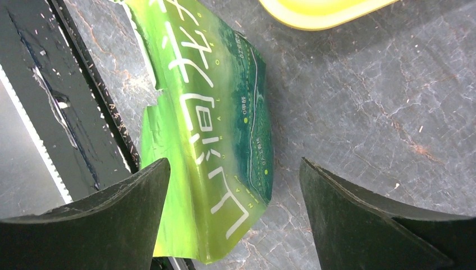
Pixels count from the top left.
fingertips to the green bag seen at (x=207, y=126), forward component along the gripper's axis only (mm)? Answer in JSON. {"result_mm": 22}
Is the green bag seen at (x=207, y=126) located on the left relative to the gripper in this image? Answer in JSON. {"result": true}
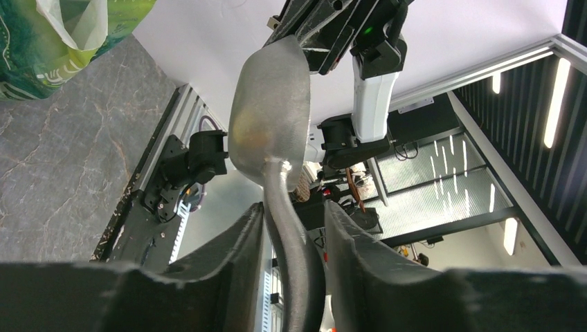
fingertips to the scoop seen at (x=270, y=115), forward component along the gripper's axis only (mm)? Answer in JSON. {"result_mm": 45}
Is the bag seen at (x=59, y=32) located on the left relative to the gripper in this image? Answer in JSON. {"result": true}
